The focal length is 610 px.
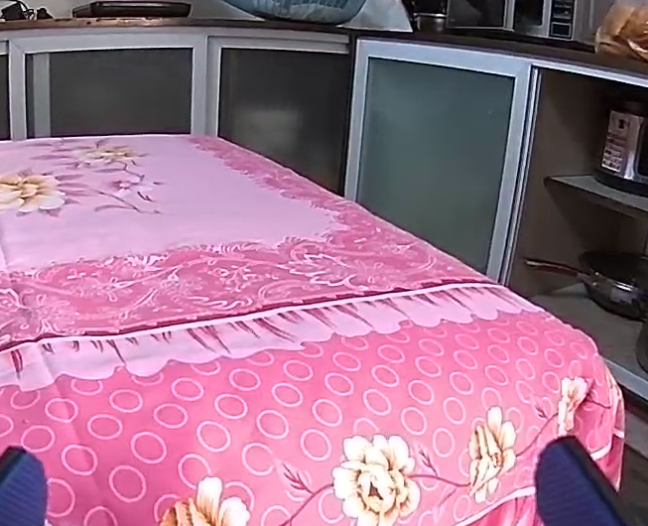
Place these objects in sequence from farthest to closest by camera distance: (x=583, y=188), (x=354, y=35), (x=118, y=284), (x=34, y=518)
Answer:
(x=354, y=35)
(x=583, y=188)
(x=118, y=284)
(x=34, y=518)

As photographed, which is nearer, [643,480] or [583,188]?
[643,480]

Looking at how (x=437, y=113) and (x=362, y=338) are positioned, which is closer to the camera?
(x=362, y=338)

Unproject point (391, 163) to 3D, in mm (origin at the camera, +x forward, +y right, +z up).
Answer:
(1664, 186, 274)

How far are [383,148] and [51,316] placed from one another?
143.3cm

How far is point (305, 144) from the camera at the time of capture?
1.789 m

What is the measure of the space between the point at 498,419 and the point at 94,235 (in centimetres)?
34.2

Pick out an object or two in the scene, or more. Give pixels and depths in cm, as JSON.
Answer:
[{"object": "pink floral cloth", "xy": [52, 298], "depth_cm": 35.4}]

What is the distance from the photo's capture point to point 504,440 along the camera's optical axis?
13.17 inches

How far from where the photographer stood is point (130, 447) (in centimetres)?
23.6

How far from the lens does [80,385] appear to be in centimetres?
26.2

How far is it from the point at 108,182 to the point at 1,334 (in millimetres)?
372

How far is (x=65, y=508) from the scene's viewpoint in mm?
208

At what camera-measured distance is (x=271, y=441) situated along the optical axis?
0.265 m

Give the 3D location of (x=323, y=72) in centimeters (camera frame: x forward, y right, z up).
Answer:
(172.8, 0.1, 55.4)

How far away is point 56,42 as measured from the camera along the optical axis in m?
1.258

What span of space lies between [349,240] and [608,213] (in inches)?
51.32

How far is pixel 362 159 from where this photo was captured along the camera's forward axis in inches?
69.67
